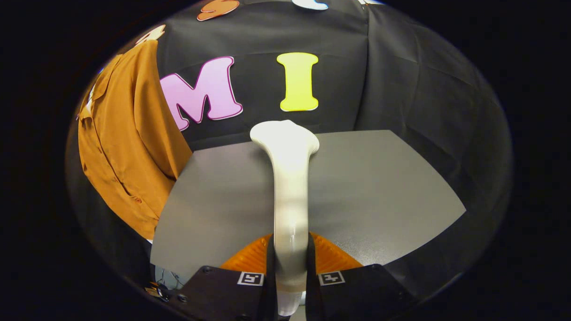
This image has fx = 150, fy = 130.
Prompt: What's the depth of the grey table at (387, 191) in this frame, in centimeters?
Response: About 19.5 cm

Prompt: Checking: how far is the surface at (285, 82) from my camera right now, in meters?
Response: About 0.552 m

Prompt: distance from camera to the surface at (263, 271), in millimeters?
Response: About 69 mm

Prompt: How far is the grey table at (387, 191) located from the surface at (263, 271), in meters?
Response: About 0.215 m

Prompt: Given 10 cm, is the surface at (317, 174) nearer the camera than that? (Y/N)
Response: N

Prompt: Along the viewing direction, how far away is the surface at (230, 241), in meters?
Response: About 0.153 m

